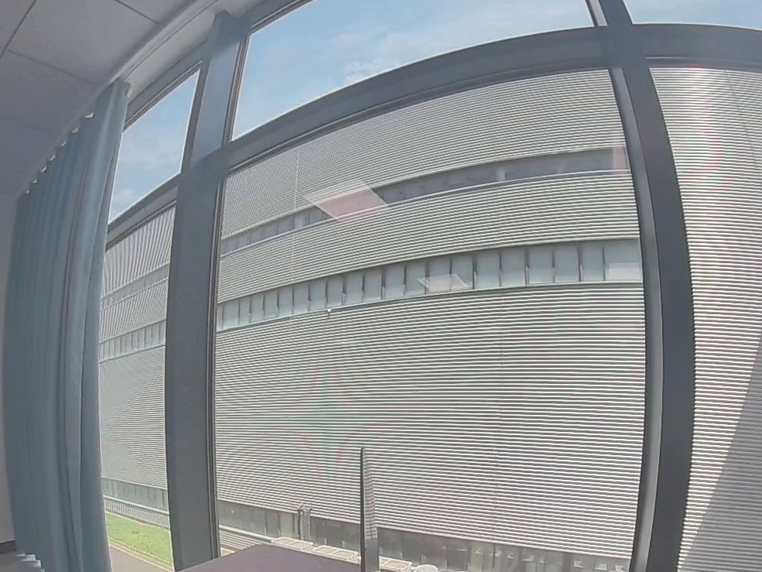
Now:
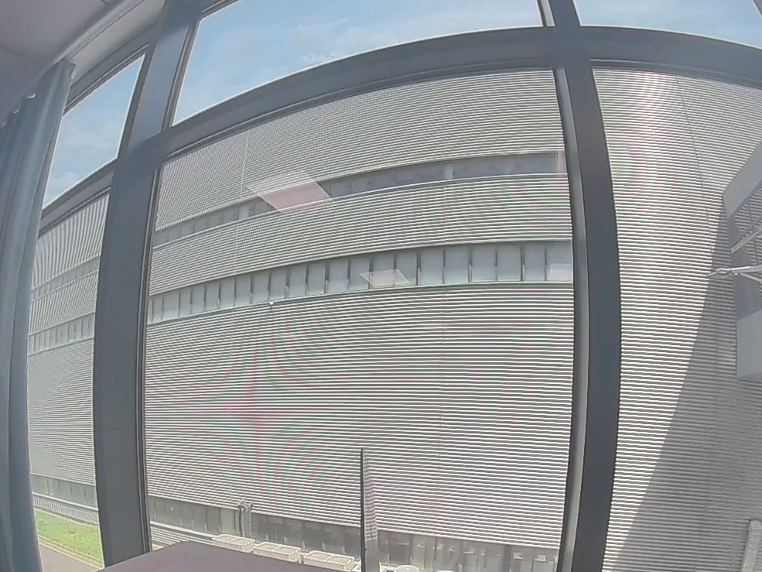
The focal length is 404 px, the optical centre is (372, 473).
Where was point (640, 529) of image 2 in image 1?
[707, 537]
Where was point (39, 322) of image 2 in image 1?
[111, 329]
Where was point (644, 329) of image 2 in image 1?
[708, 329]
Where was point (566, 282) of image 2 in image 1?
[629, 282]
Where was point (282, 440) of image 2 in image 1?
[348, 446]
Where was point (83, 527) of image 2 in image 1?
[153, 529]
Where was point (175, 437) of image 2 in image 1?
[241, 442]
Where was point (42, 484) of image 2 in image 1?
[109, 488]
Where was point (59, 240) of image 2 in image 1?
[128, 251]
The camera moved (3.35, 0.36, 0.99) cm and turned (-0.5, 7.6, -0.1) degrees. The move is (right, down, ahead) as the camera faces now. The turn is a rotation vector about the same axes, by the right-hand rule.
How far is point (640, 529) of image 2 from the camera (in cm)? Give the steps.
Same point in image 1: (707, 537)
Lens distortion: too large to triangulate
Depth by eye ≈ 77.3 cm
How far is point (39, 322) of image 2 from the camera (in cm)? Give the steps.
Same point in image 1: (111, 329)
Lens distortion: too large to triangulate
Depth by eye ≈ 153.8 cm
